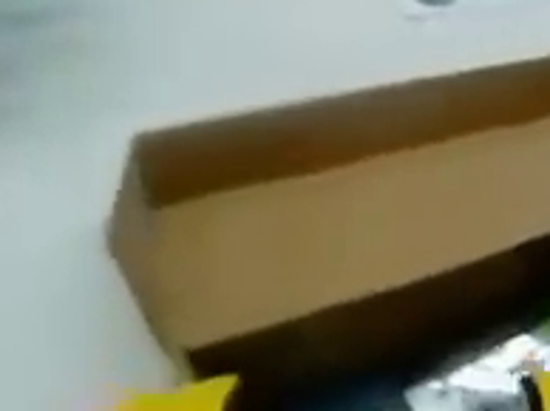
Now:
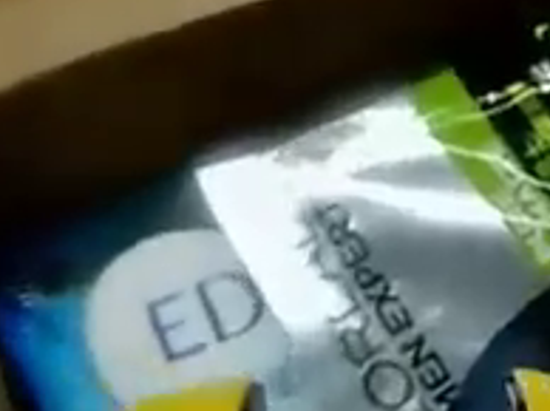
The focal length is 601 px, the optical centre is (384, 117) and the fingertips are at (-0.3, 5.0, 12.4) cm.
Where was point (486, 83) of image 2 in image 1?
out of view
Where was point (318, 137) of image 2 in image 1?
[486, 350]
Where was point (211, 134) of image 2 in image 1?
[408, 346]
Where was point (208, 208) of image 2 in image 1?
[403, 397]
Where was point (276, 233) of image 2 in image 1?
out of view
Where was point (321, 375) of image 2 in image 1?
out of view
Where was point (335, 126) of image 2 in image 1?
[497, 344]
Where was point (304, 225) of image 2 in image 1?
out of view
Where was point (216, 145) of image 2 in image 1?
[408, 350]
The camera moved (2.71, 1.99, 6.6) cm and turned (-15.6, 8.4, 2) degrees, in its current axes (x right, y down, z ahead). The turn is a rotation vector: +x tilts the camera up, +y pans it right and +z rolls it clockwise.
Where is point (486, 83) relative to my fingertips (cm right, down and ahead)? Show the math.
Same point in image 1: out of view, so can't triangulate
Depth by eye ≈ 17.9 cm
Right of the camera = (x - centre x) × depth / focal length = (486 - 384) × 17.9 / 601 = 3.0 cm
Down from the camera = (y - centre y) × depth / focal length = (83 - 117) × 17.9 / 601 = -1.0 cm
From the fingertips = (right, down, depth) - fingertips = (3.0, -1.0, 17.9) - (-0.3, 5.0, 12.4) = (3.3, -6.0, 5.5) cm
Between the fingers? no
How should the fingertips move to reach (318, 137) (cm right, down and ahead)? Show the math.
Same point in image 1: (486, 350)
Lens distortion: too large to triangulate
Depth by eye ≈ 16.8 cm
Right of the camera = (x - centre x) × depth / focal length = (318 - 384) × 16.8 / 601 = -1.8 cm
Down from the camera = (y - centre y) × depth / focal length = (137 - 117) × 16.8 / 601 = 0.6 cm
From the fingertips = (right, down, depth) - fingertips = (-1.8, 0.6, 16.8) - (-0.3, 5.0, 12.4) = (-1.5, -4.4, 4.4) cm
Between the fingers? no
